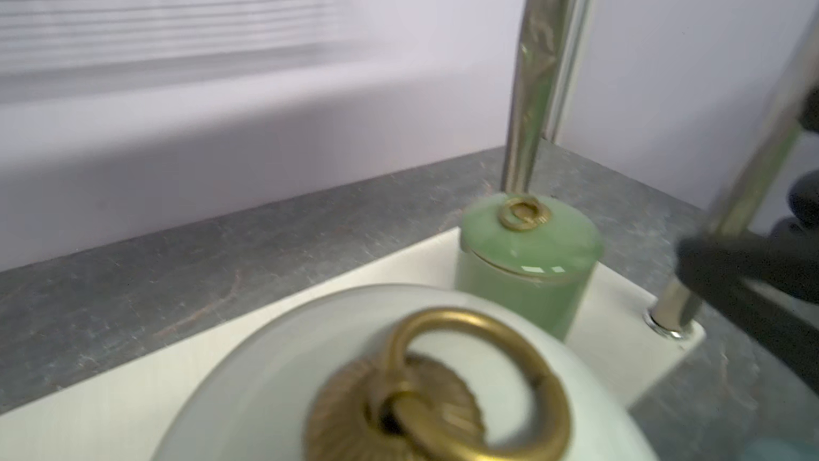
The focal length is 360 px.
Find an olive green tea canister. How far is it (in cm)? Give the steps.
Pixel: (529, 242)
Endpoints: (461, 226), (587, 282)
Span in the image = sqrt((587 - 461)^2 + (282 - 226)^2) = 138 px
Actual span: about 7.2 cm
Depth = focal length * actual span / span in the image = 360 * 7.2 / 138 = 18.8 cm
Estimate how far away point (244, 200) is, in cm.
55.1
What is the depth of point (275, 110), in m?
0.515
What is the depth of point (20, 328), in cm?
35.7
